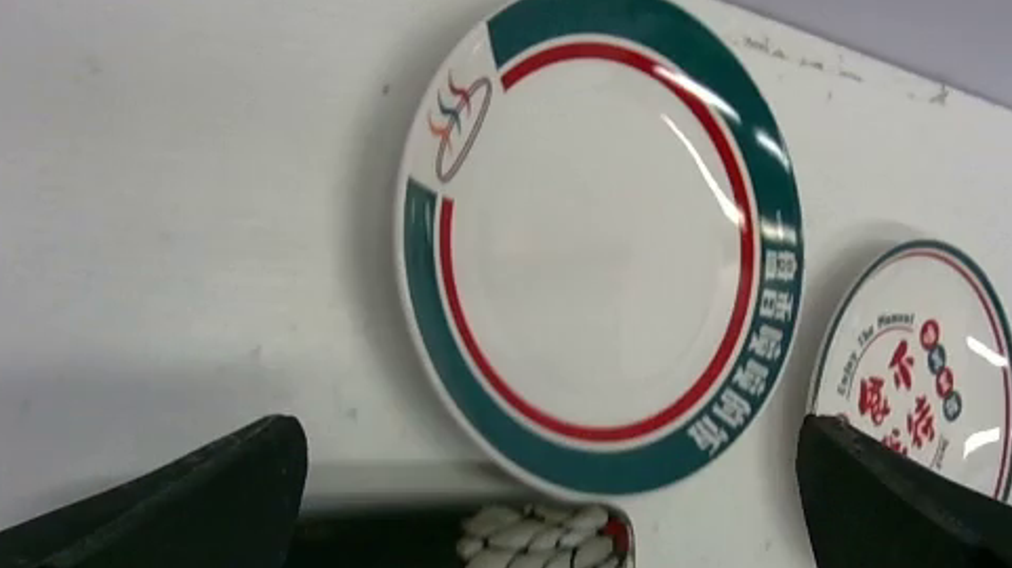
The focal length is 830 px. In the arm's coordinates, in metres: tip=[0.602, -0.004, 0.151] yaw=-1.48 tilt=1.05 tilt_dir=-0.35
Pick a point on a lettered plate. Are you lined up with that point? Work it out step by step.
Lettered plate: at (918, 362)
Spot straight below the gripper: (300, 403)
Error right in the picture ≈ 0.348 m
Error up in the picture ≈ 0.010 m
Picture right, in the arm's axes = (cos(yaw), sin(yaw)) = (cos(-1.48), sin(-1.48)) = (0.091, -0.996)
Picture up, in the arm's axes = (-sin(yaw), cos(yaw)) = (0.996, 0.091)
Move = error right × picture right + error up × picture up = 0.348 × (0.091, -0.996) + 0.010 × (0.996, 0.091) = (0.042, -0.346) m
Goal = tip + move = (0.602, -0.004) + (0.042, -0.346) = (0.644, -0.350) m
Length of the move = √(0.042² + (-0.346)²) = 0.349 m
Lined up (within 0.02 m)? 0.349 ≥ 0.02, so no
